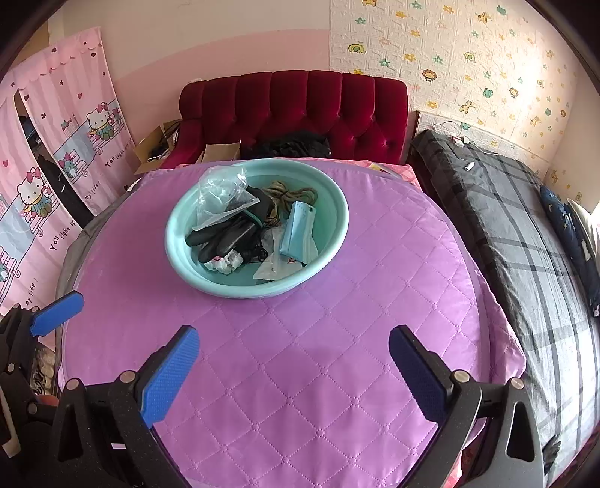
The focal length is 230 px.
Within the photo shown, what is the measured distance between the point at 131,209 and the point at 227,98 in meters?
0.865

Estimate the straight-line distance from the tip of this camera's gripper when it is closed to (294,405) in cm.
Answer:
19.3

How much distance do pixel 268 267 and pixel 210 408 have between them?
22.2 cm

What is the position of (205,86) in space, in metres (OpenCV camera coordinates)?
(-0.491, -0.946, 0.916)

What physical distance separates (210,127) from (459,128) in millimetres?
1491

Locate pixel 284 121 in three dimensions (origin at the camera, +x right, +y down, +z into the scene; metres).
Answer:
(-0.057, -0.704, 1.017)

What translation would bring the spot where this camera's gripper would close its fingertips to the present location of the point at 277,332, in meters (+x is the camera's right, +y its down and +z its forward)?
(-0.027, 0.065, 0.183)

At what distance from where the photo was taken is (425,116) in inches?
39.68

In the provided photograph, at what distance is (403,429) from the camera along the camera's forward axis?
0.708 ft

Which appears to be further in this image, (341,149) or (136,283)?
(341,149)

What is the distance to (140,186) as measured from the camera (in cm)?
51.1

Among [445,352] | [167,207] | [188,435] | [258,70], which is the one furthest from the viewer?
[258,70]

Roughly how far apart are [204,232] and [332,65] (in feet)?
3.880

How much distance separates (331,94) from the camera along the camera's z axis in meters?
0.918

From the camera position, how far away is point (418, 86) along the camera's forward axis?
88.9 cm

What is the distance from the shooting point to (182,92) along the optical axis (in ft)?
2.995

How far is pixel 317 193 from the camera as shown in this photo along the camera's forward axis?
1.203ft

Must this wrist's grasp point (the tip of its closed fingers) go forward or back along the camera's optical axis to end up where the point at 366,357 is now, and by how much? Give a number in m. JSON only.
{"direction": "forward", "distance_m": 0.150}

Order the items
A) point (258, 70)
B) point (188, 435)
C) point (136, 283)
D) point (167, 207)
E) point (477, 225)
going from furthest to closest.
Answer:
point (258, 70)
point (477, 225)
point (167, 207)
point (136, 283)
point (188, 435)

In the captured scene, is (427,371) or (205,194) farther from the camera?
(205,194)

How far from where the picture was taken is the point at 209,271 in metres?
0.353

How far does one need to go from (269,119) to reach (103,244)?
38.27 inches

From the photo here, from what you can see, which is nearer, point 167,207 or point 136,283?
point 136,283

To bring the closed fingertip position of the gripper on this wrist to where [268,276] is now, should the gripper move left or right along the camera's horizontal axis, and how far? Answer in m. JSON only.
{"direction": "left", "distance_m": 0.041}

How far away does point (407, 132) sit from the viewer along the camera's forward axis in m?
1.141

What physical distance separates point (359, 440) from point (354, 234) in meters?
0.330

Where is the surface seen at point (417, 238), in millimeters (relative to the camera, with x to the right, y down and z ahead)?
(222, -39, 380)
